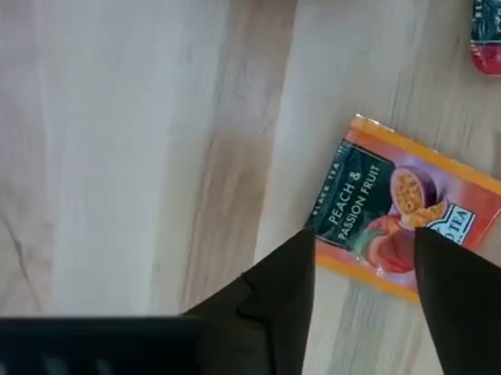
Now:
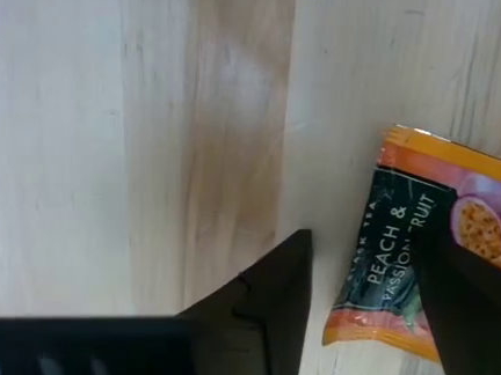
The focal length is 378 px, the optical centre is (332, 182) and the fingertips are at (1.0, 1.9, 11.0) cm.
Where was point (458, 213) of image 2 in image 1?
[395, 179]
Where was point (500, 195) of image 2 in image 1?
[421, 167]
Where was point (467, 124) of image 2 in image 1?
[397, 123]
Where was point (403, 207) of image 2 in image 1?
[358, 173]
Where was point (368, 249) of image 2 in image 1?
[331, 196]
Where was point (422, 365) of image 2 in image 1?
[362, 290]
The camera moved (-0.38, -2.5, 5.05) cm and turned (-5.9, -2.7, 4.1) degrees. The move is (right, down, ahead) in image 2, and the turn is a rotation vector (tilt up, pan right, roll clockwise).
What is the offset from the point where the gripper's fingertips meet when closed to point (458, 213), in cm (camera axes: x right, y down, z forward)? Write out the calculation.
In image 1: (395, 179)
Lens distortion: small
With the camera's turn undone = (395, 179) rotated by (5.9, 2.7, -4.1) degrees = (412, 134)
Parallax in y = 134 - 213 = -79 px
Pixels from centre = 134 - 182 = -48 px
Depth = (focal length * move down - pixels from centre * move ahead) / parallax = (378 * (-2.5) - (-48) * 5.05) / (-79) = (-945 - (-242.4)) / (-79) = -702.6 / (-79) = 8.9 cm
Right of the camera = (x - centre x) * depth / focal length = (458 - 332) * 8.9 / 378 = 3.0 cm
Down from the camera = (y - centre y) * depth / focal length = (213 - 182) * 8.9 / 378 = 0.7 cm
From the fingertips = (right, down, depth) - fingertips = (3.0, 0.7, 8.9) - (1.0, 1.9, 11.0) = (2.0, -1.2, -2.1) cm
Would the fingertips close on that exact spot? maybe
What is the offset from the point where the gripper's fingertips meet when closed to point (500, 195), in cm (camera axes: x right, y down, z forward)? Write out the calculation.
In image 1: (421, 167)
Lens distortion: small
With the camera's turn undone = (421, 167) rotated by (5.9, 2.7, -4.1) degrees = (438, 120)
Parallax in y = 120 - 195 = -75 px
Pixels from centre = 120 - 182 = -62 px
Depth = (focal length * move down - pixels from centre * move ahead) / parallax = (378 * (-2.5) - (-62) * 5.05) / (-75) = (-945 - (-313.1)) / (-75) = -631.9 / (-75) = 8.4 cm
Right of the camera = (x - centre x) * depth / focal length = (500 - 332) * 8.4 / 378 = 3.7 cm
Down from the camera = (y - centre y) * depth / focal length = (195 - 182) * 8.4 / 378 = 0.3 cm
From the fingertips = (right, down, depth) - fingertips = (3.7, 0.3, 8.4) - (1.0, 1.9, 11.0) = (2.7, -1.6, -2.6) cm
Would the fingertips close on that exact spot? no
